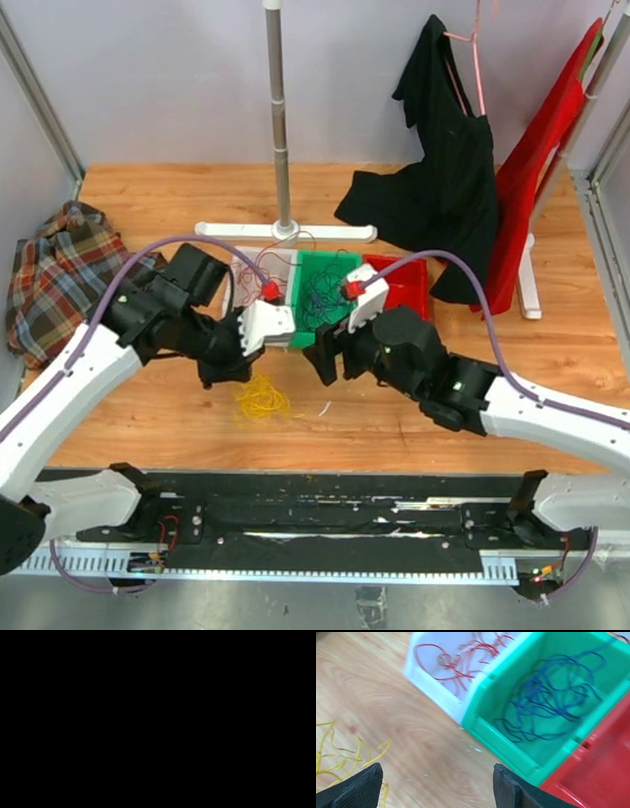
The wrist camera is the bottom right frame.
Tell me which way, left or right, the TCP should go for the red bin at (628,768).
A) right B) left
A
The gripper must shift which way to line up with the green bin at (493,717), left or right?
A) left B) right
B
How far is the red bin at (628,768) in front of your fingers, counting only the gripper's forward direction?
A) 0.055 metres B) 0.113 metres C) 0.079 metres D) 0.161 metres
C
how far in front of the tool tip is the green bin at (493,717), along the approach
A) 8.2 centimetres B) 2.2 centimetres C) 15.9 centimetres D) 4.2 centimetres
C
